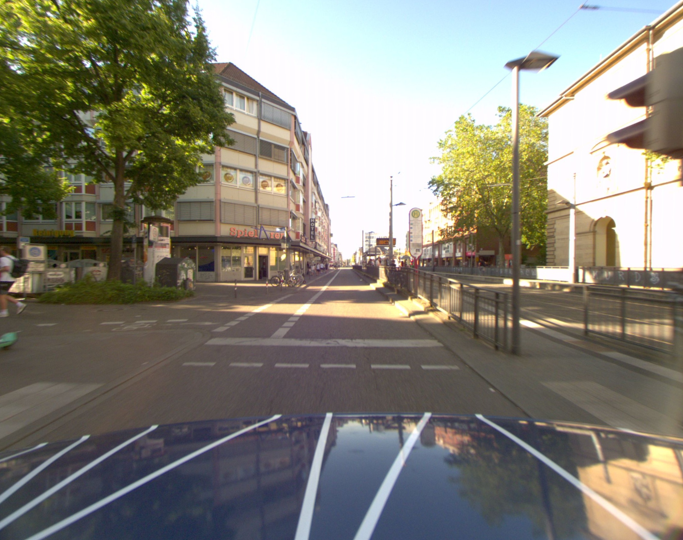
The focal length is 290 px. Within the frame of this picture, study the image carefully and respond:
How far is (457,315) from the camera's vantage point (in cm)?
755

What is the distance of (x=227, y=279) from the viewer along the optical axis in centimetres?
2344

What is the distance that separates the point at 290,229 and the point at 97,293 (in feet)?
59.3

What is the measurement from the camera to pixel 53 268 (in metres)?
12.4

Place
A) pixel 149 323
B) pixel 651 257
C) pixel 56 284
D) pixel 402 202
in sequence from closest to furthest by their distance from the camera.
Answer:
1. pixel 149 323
2. pixel 56 284
3. pixel 402 202
4. pixel 651 257

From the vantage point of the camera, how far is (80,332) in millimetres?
6830

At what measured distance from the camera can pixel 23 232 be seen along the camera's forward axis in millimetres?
22882

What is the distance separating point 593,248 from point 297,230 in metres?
25.3

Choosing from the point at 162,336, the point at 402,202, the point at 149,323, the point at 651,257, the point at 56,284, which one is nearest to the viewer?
the point at 162,336

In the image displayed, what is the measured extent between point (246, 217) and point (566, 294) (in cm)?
2181

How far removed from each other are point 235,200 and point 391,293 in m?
16.4

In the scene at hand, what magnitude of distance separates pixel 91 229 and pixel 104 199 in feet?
8.75

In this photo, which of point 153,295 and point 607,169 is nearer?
point 153,295

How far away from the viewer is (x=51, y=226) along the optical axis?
22937 millimetres

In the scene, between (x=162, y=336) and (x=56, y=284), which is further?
(x=56, y=284)

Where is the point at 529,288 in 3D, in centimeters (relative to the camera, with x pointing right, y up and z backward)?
(1085, -105, -1737)

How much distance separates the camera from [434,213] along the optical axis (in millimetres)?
74056

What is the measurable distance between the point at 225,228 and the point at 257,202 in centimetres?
377

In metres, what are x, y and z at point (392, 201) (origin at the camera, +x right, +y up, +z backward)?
(2.87, 3.97, -16.91)

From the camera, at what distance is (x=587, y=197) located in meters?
23.4

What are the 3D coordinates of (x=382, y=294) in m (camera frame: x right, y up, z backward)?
(1.93, -1.15, -14.04)

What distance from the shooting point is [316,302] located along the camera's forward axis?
12.2 m

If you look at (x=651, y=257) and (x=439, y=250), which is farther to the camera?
(x=439, y=250)
